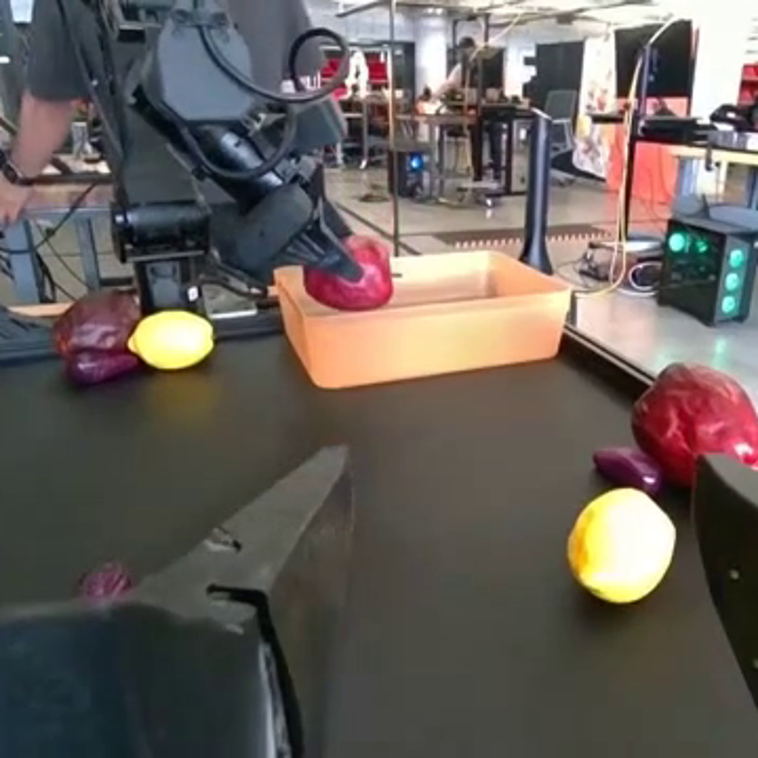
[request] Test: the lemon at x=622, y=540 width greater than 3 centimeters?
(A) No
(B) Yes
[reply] B
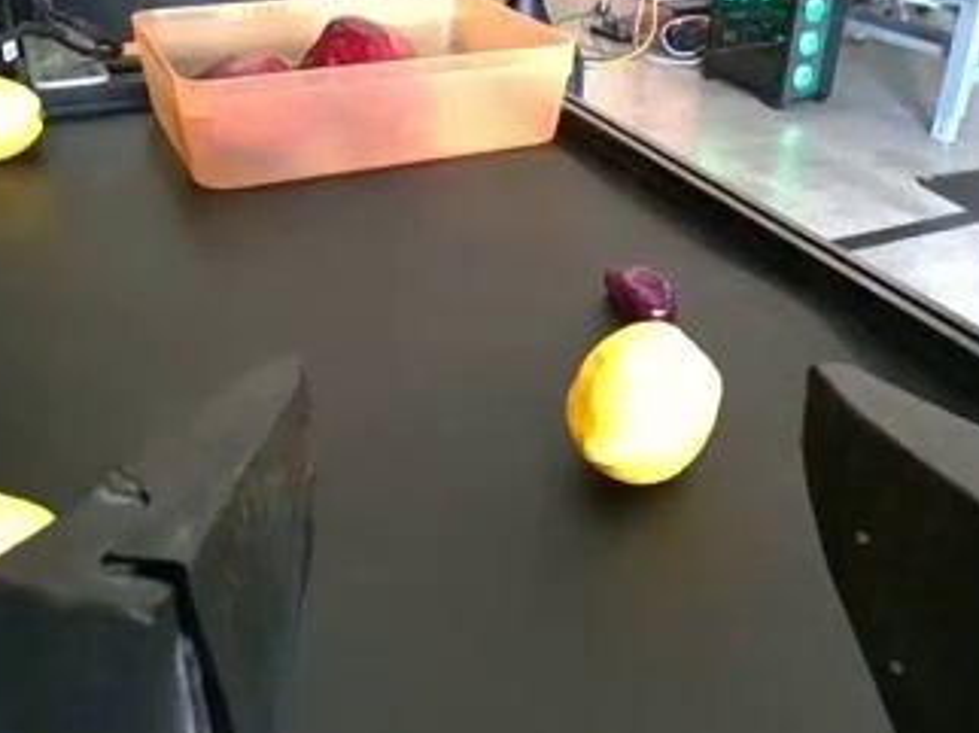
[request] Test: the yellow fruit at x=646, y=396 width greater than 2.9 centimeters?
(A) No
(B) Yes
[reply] B
